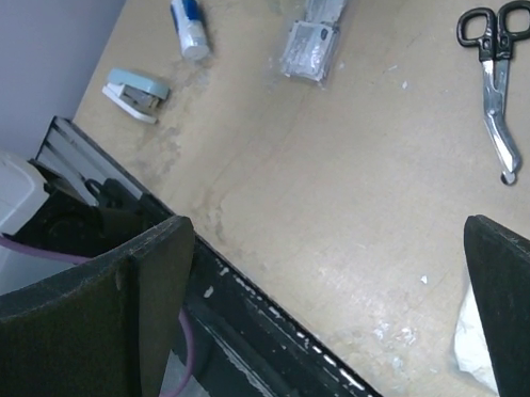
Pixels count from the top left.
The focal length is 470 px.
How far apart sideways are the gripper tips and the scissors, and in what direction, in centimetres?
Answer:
Right: 13.0cm.
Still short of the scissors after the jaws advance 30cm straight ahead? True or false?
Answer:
False.
